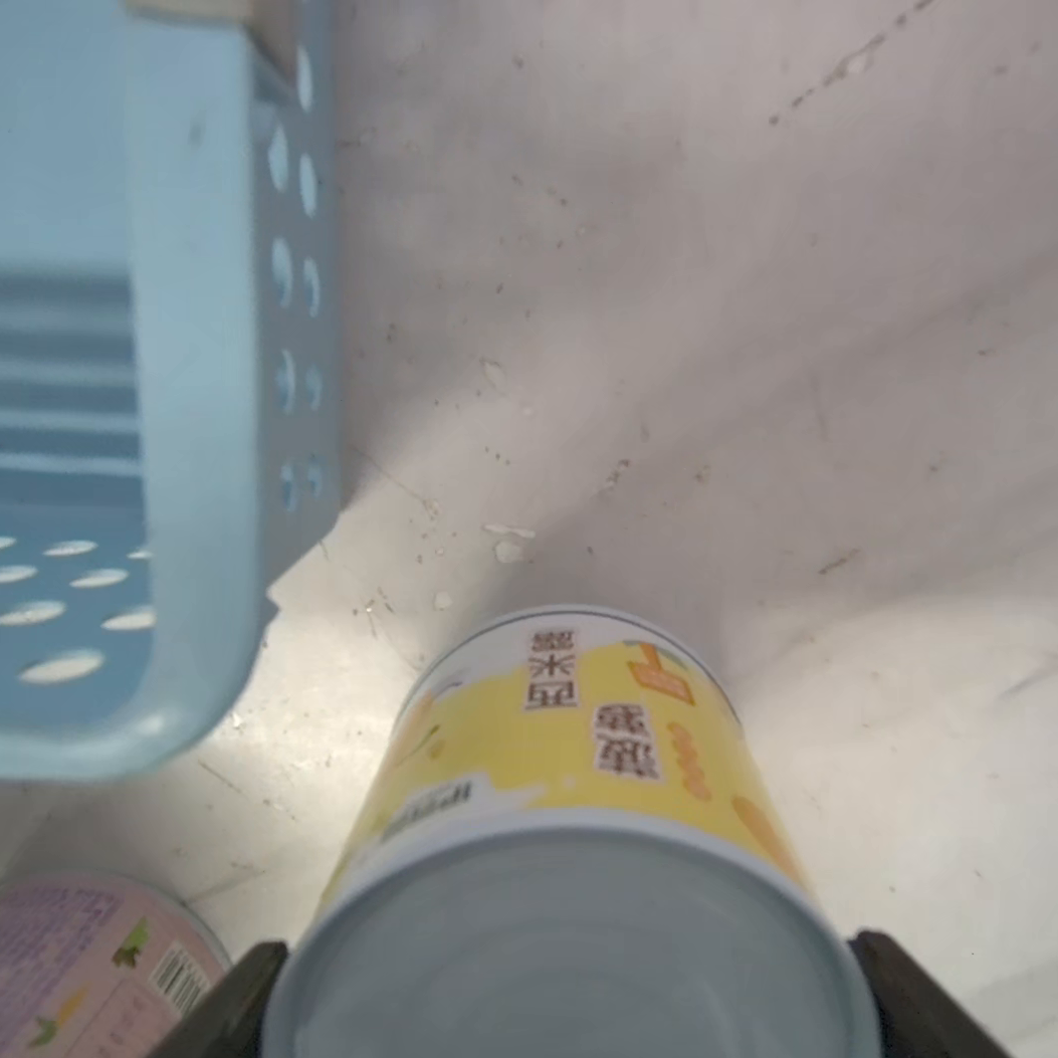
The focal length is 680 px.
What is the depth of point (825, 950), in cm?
7.4
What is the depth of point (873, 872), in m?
0.176
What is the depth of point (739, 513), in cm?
15.3
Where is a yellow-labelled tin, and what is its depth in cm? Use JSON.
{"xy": [570, 753], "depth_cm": 8.3}
